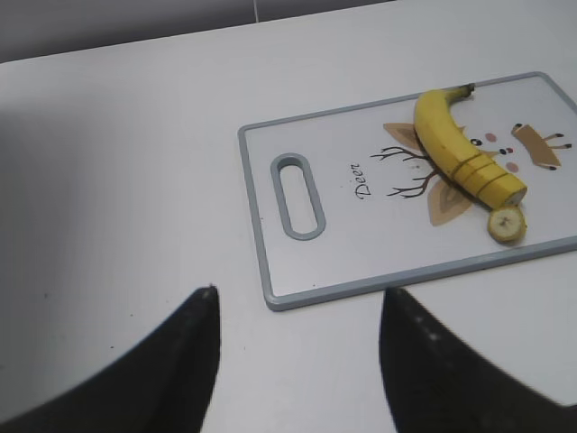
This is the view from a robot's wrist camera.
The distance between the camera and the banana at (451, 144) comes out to 409 mm.
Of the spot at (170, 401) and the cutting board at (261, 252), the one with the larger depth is the cutting board at (261, 252).
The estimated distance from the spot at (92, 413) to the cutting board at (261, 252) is 325 mm.
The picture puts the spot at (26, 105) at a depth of 534 mm.
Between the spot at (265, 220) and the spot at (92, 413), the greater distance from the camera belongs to the spot at (265, 220).
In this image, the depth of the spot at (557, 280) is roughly 366 mm.
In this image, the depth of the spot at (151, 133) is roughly 495 mm.
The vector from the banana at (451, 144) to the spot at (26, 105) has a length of 484 mm.
